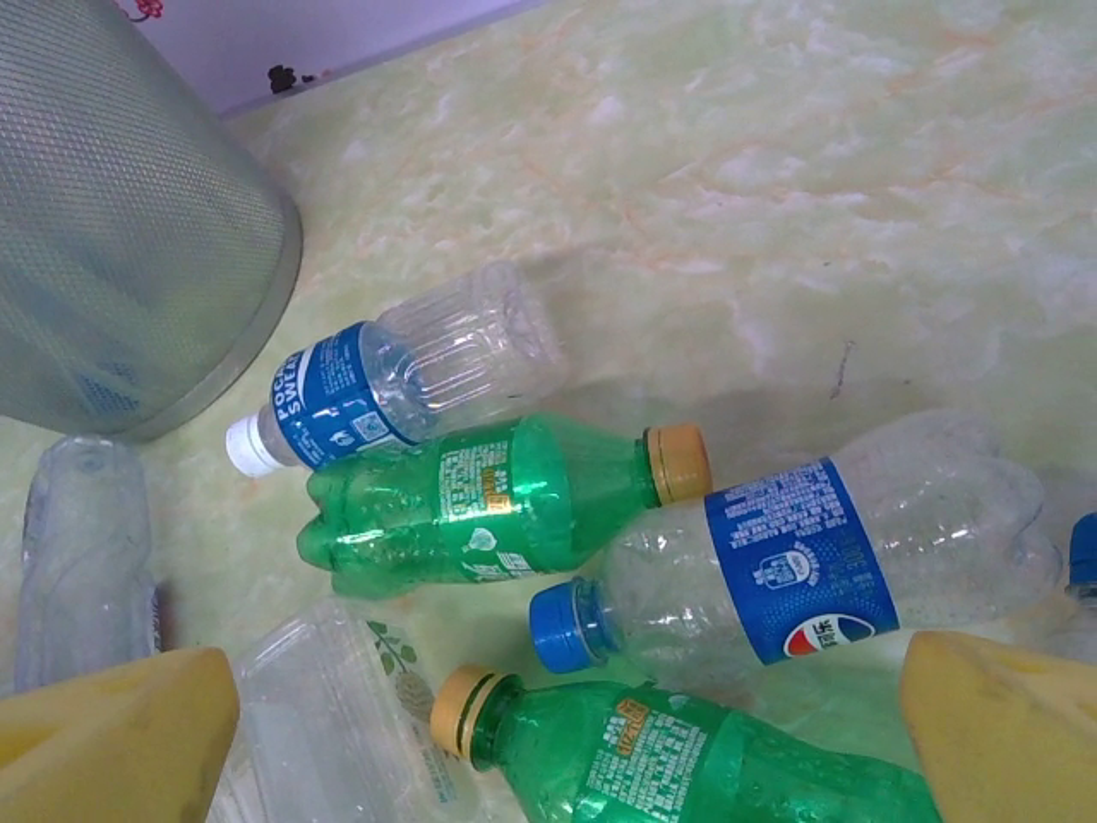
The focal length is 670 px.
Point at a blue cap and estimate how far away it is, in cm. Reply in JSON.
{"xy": [554, 624], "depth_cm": 22.6}
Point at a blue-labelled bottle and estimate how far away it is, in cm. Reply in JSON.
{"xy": [904, 530], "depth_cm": 18.2}
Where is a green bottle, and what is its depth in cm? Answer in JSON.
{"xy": [516, 498], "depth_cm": 23.0}
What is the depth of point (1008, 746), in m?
0.072
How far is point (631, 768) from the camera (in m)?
0.181
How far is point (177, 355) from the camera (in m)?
0.369
